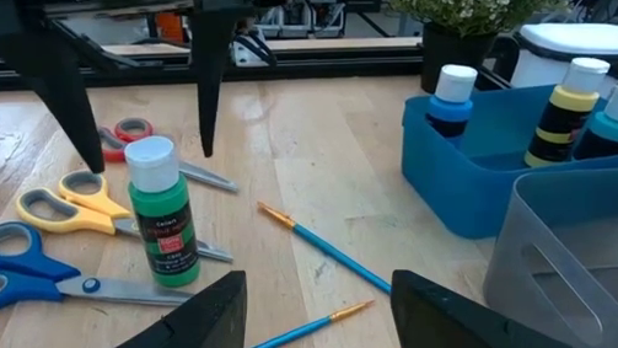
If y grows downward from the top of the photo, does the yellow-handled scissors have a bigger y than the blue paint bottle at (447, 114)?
yes
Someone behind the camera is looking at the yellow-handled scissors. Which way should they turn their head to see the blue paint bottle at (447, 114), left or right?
right
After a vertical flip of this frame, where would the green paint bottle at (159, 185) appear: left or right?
left
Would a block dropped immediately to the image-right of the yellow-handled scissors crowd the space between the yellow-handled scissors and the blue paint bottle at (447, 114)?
yes
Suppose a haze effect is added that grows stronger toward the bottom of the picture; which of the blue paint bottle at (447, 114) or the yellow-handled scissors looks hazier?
the yellow-handled scissors
